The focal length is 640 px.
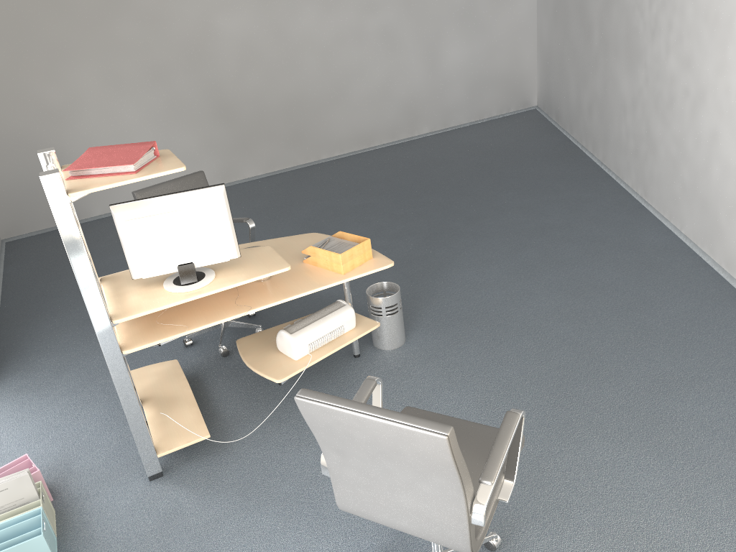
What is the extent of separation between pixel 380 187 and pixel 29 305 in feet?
11.5

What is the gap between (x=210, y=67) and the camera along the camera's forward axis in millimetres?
6940

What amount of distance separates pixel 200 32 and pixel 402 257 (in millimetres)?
3593

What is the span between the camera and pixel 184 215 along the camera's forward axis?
115 inches

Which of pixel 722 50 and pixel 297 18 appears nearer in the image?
pixel 722 50

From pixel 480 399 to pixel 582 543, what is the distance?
988 mm

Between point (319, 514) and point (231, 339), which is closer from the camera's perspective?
point (319, 514)

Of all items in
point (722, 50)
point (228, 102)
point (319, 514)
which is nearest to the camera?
point (319, 514)

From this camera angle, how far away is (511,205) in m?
5.83

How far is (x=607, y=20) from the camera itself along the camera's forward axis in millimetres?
5942

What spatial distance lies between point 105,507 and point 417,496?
5.96 ft

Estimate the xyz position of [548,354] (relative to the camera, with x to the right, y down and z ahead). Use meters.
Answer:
(1.04, 0.45, 3.68)

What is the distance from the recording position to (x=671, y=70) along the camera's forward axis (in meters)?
4.73

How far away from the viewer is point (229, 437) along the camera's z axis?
11.0ft

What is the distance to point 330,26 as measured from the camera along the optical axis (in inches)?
290

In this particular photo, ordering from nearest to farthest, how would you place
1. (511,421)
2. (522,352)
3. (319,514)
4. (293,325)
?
1. (511,421)
2. (319,514)
3. (293,325)
4. (522,352)

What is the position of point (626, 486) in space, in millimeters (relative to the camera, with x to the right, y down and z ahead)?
(1113, 908, 2745)

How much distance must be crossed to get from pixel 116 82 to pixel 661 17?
16.8 ft

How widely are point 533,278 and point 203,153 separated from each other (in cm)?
430

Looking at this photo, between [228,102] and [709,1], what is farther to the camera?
[228,102]

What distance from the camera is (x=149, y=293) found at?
9.76 ft

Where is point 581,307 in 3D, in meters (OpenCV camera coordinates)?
(1.37, 0.21, 4.10)

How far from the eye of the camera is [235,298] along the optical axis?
3174mm
